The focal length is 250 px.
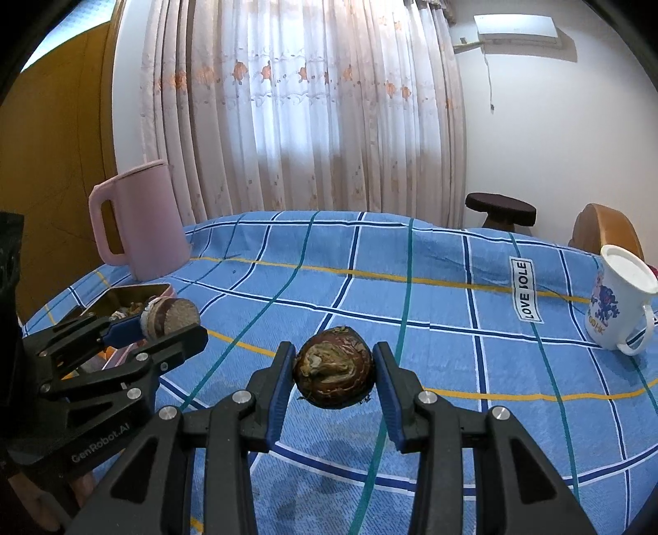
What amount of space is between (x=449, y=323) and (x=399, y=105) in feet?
5.492

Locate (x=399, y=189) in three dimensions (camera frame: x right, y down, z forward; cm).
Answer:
(45.7, -63.6, 158.7)

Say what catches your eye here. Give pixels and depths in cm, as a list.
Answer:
- round brown fruit [334,373]: 10.1 cm

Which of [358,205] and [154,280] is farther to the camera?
[358,205]

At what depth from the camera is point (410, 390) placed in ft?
0.268

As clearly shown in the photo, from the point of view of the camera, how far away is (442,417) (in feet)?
0.212

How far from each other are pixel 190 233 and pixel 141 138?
61.6 cm

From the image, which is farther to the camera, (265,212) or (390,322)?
(265,212)

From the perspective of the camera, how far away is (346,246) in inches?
13.77

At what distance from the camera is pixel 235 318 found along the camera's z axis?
271 mm

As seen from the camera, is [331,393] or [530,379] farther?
[530,379]

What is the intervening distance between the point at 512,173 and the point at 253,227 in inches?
91.83

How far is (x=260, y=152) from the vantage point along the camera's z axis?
3.292 ft

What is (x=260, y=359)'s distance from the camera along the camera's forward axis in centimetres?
21.5

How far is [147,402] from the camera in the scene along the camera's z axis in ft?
0.232

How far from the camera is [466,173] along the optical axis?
2000 millimetres

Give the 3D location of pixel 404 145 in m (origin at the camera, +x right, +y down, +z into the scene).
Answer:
(0.485, -0.929, 1.472)

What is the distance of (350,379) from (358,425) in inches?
3.15
